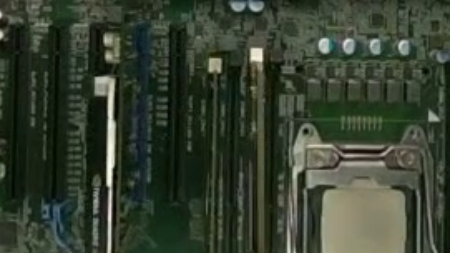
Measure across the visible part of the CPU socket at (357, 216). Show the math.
Real size ≈ 7.4 cm
Endpoints: (289, 216), (432, 216)
Size in pixels = 432 - 289 = 143 px
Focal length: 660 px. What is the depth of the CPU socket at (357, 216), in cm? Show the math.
Depth = focal length · real size / size in pixels = 660 · 7.4 / 143 = 34.2 cm
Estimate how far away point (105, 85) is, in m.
0.281
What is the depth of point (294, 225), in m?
0.338
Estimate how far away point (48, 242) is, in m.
0.337
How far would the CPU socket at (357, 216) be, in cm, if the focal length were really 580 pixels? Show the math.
Depth = focal length · real size / size in pixels = 580 · 7.4 / 143 = 30.0 cm
